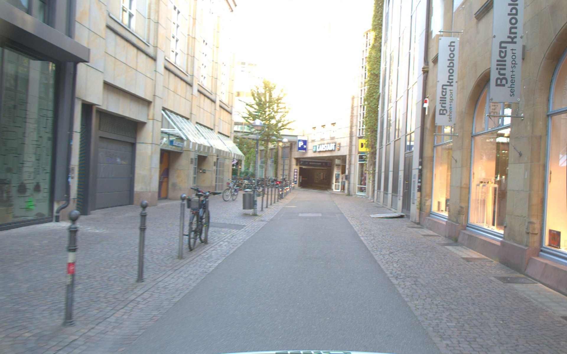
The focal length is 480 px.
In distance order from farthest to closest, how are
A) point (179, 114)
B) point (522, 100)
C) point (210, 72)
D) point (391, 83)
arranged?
point (210, 72), point (391, 83), point (179, 114), point (522, 100)

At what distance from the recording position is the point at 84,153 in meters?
13.7

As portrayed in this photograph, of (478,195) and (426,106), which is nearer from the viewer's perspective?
(478,195)

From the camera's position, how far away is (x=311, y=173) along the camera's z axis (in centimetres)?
6167

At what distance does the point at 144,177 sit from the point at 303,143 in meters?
31.3

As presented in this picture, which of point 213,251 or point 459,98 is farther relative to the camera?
point 459,98

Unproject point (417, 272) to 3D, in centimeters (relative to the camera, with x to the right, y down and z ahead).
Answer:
(211, 153, 775)

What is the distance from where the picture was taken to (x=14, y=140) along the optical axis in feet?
38.8

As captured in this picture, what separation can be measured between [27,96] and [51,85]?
2.15 feet

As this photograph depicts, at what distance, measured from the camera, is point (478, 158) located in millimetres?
11604

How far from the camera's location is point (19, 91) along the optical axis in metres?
11.8

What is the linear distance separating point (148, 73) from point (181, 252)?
35.8 ft

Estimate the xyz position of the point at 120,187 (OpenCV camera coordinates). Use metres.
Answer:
(-6.14, 0.48, 17.44)

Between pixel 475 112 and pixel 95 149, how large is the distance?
36.8 feet

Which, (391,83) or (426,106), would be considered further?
(391,83)

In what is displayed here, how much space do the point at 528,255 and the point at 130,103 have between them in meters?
13.5

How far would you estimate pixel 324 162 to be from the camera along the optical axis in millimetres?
53373

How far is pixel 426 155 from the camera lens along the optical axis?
1577 centimetres

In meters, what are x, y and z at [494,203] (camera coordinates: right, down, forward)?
(4.77, 0.66, 11.02)

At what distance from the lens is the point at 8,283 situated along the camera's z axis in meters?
5.98

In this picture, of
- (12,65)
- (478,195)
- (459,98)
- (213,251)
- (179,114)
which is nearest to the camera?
(213,251)

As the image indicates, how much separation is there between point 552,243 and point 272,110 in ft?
99.7

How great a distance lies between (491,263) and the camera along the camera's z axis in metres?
8.70
